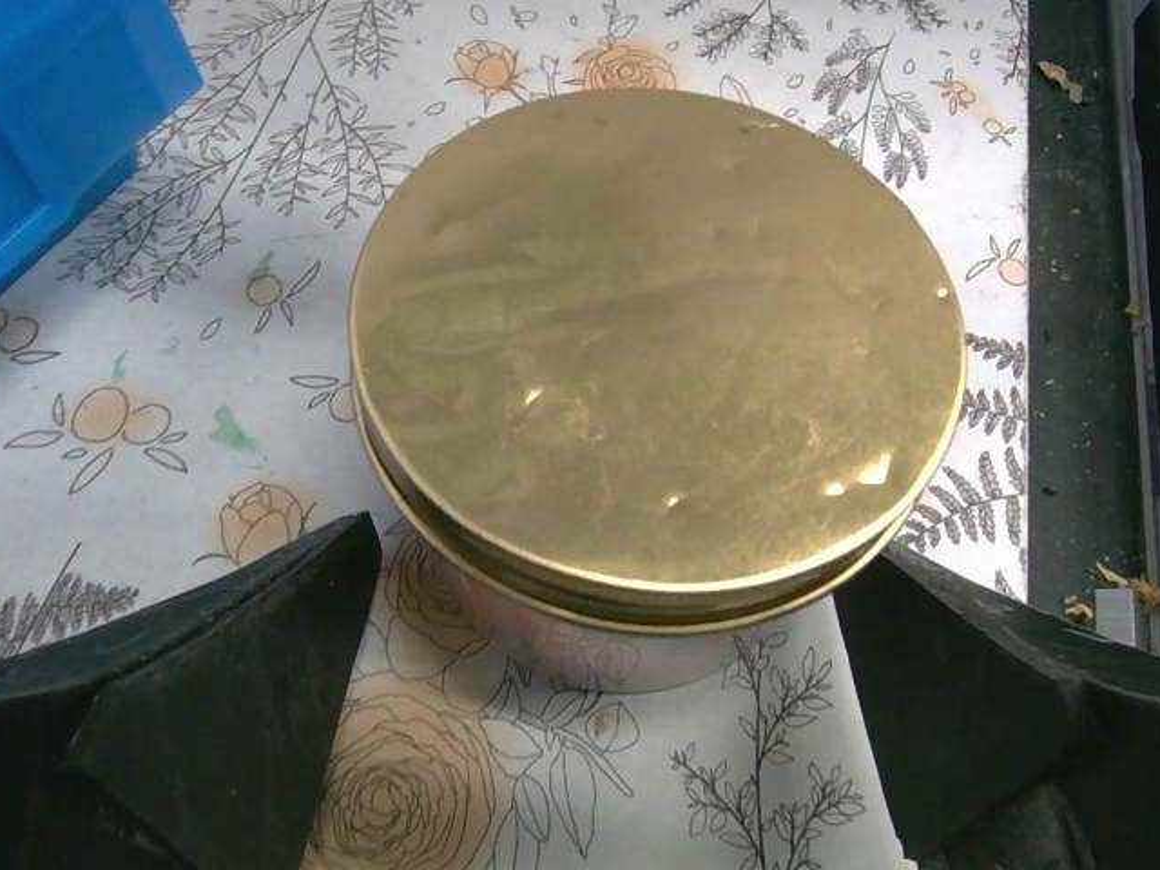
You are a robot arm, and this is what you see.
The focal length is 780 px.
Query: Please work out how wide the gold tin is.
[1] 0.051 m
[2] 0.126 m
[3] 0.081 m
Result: [3]
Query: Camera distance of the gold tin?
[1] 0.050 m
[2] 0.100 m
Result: [2]
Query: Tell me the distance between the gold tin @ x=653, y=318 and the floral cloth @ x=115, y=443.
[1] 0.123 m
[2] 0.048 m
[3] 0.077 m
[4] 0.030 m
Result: [1]
